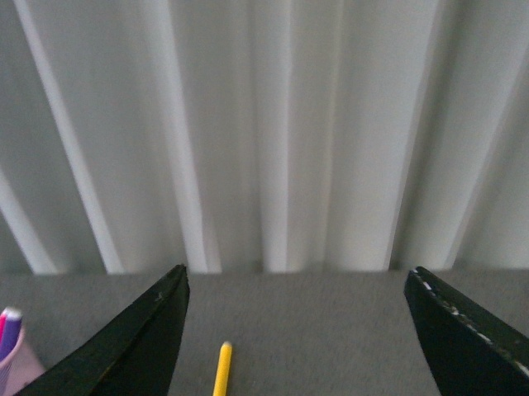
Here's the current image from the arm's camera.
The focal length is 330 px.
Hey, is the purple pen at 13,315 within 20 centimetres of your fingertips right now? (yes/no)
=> No
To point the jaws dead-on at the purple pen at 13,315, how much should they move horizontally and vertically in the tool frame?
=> 29.9 centimetres left, then 23.4 centimetres down
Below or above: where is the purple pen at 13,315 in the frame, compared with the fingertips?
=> Below
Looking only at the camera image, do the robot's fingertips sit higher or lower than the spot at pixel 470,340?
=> Higher
